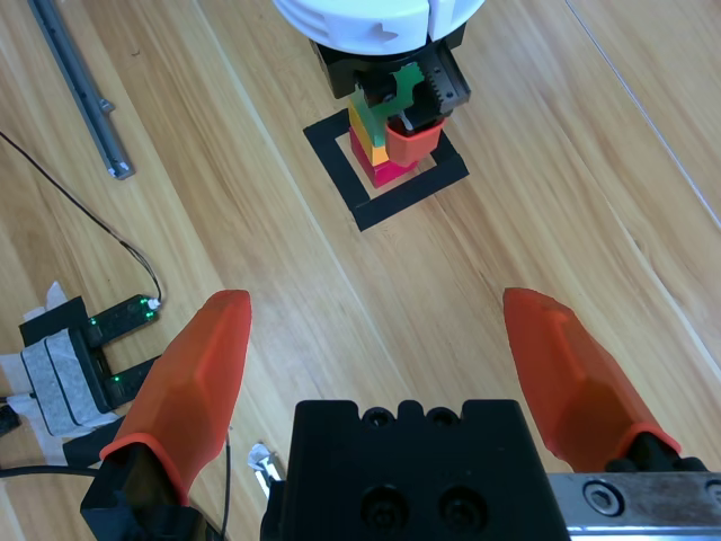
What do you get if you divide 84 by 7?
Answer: It's 12.
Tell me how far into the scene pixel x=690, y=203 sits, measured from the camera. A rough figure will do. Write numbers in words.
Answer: Fourteen inches.
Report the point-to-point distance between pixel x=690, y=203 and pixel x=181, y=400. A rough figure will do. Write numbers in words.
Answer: Sixteen inches.
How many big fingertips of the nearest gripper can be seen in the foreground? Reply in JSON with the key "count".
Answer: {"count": 2}
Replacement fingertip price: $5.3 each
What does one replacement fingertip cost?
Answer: One replacement fingertip costs $5.3.
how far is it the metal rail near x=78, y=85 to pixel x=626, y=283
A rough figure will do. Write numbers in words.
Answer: Nineteen inches.
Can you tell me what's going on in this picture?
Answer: A gripper with two orange fingertips looks down on a wood-grain surface, where another robotic gripper is at a small stack of colourful blocks near a black square outline.
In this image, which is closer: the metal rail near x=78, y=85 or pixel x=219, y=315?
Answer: Pixel x=219, y=315.
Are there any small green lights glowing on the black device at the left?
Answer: Yes, small green lights are glowing on it.
